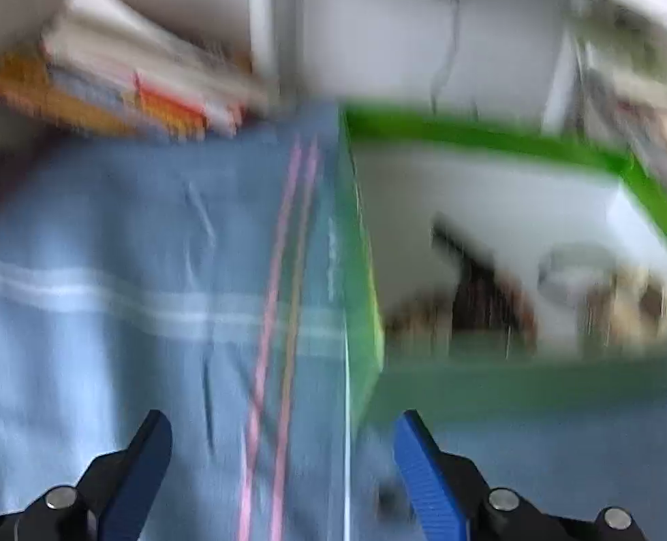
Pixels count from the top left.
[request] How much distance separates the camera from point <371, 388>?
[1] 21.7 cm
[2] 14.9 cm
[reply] 2
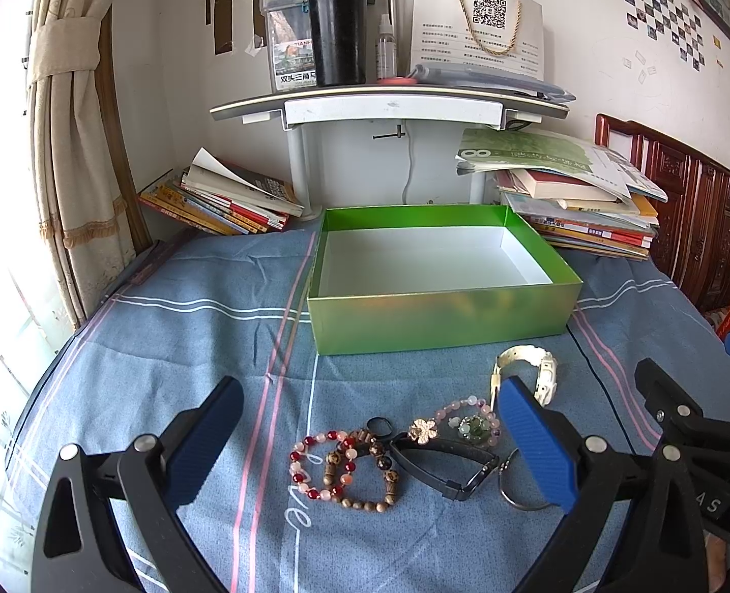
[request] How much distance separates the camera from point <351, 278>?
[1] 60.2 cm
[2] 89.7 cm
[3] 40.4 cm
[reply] 3
